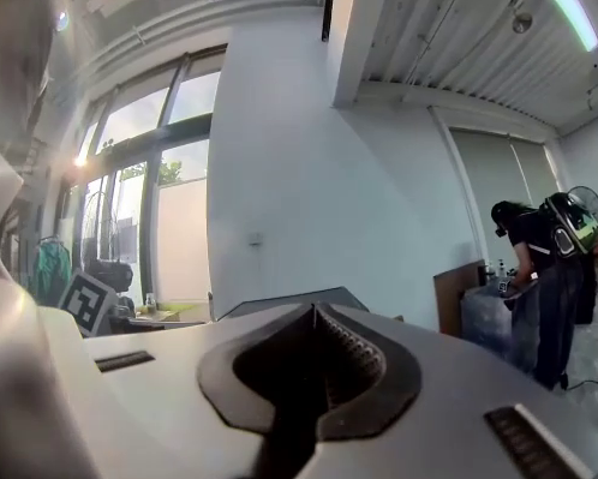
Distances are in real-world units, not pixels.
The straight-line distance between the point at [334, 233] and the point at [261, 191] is 65.5cm.
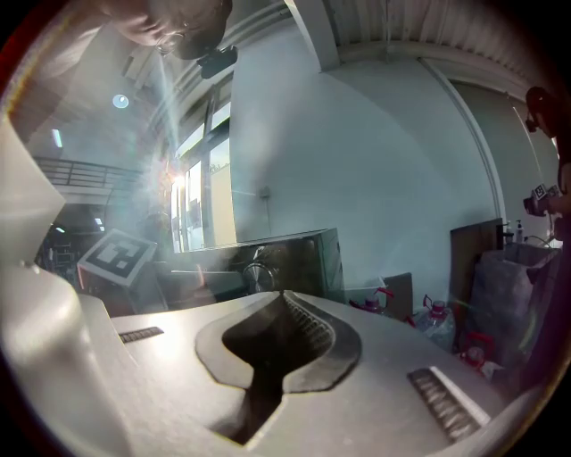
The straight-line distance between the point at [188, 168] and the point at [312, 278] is 306.7cm.
